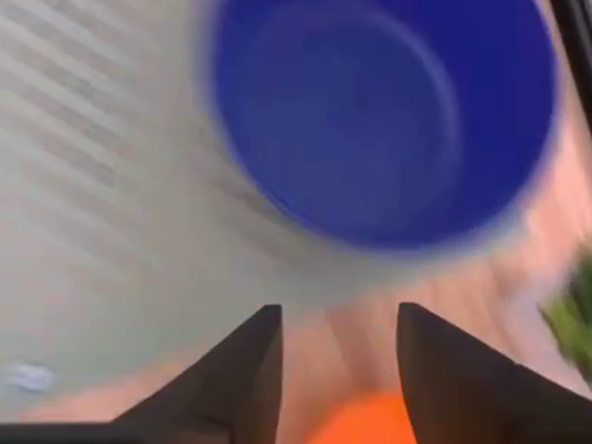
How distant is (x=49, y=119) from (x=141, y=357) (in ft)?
0.46

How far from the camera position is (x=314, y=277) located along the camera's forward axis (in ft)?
0.98

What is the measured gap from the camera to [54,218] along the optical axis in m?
0.26

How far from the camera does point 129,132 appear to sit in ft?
0.90

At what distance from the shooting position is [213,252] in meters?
0.28

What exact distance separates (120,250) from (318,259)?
0.12 meters

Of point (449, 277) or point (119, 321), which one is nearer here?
point (119, 321)

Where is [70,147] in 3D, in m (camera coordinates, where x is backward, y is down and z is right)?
(-0.265, -0.041, -0.124)

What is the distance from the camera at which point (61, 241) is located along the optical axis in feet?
0.86

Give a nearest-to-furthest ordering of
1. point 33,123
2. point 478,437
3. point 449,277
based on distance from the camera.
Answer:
point 478,437 → point 33,123 → point 449,277

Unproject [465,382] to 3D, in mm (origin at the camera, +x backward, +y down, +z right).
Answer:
(-71, 24, 26)

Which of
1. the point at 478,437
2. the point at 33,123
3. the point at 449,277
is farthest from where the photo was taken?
the point at 449,277

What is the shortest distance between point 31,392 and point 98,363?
0.122ft

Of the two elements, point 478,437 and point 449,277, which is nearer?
point 478,437

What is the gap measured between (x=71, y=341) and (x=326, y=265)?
0.15 m

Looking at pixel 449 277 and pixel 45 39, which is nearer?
pixel 45 39

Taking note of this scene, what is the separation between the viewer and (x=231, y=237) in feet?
0.94

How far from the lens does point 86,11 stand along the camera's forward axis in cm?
27.6

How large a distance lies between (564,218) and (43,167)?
1.186ft

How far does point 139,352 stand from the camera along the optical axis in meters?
0.27

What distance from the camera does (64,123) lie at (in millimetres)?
265

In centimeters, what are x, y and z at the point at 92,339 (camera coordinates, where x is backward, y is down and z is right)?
(-26.3, 6.5, -11.3)

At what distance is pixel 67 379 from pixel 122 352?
0.03 m
